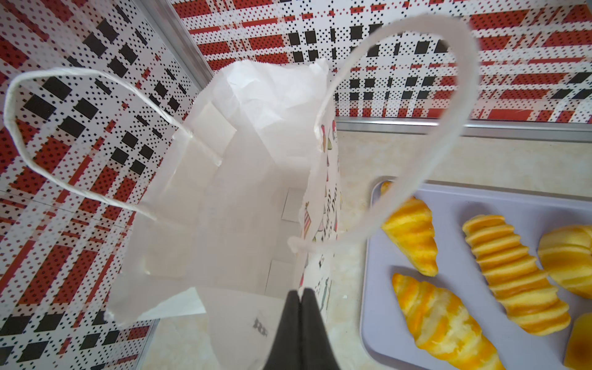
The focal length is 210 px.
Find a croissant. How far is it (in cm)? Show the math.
Pixel: (445, 330)
Edge pixels: (416, 345), (466, 309)
Span in the image = sqrt((466 - 416)**2 + (345 - 309)**2) = 62 px
Real span ~ 7.9 cm
Distance from the camera = focal length * real span / span in the image = 210 * 7.9 / 62 = 26.8 cm
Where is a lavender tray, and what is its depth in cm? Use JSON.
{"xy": [535, 213], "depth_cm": 33.0}
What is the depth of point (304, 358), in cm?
6.1
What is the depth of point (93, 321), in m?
0.33
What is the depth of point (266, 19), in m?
0.36
